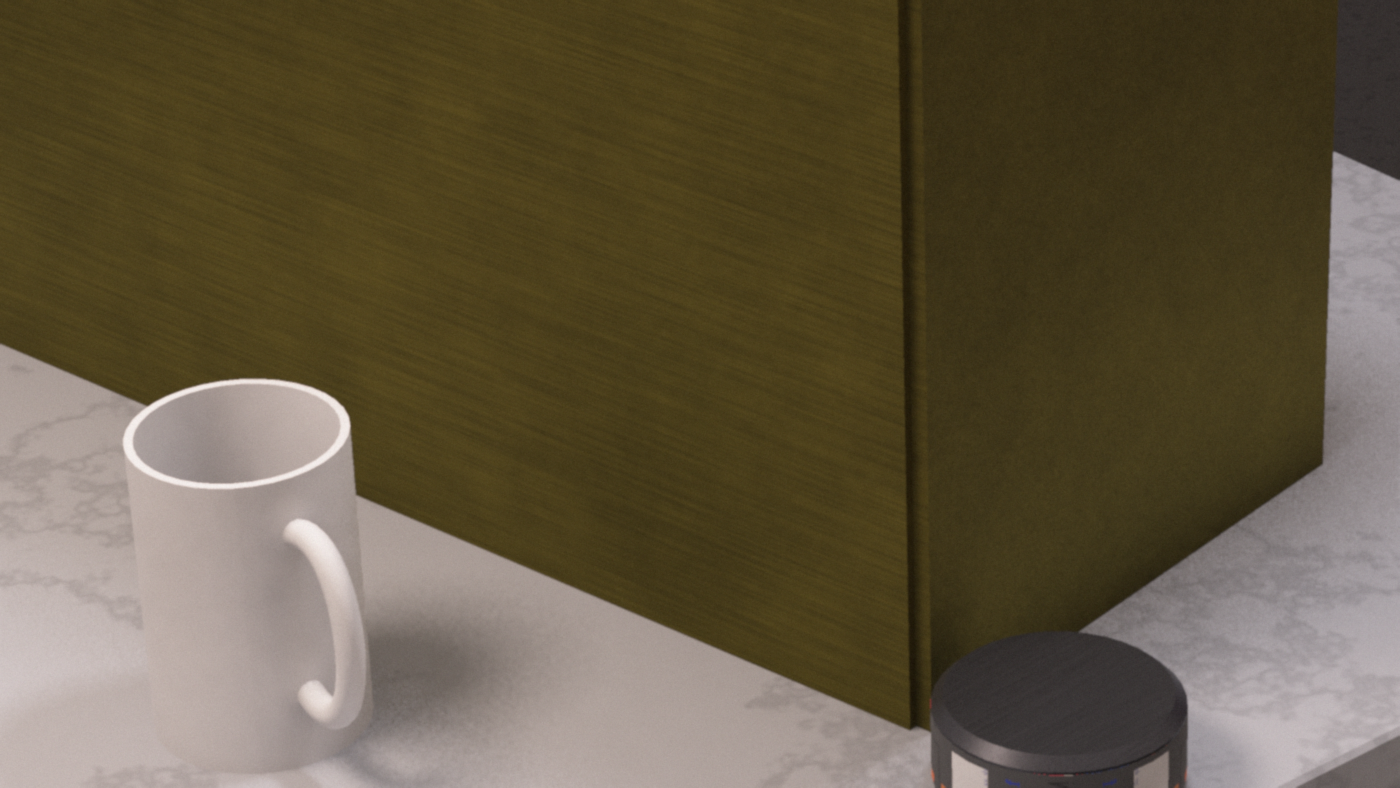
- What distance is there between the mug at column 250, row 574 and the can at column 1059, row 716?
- 0.27 m
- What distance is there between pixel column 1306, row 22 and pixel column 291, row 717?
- 0.43 m
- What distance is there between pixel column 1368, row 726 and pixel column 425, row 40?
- 0.40 m
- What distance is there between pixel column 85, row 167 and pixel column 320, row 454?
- 0.24 m
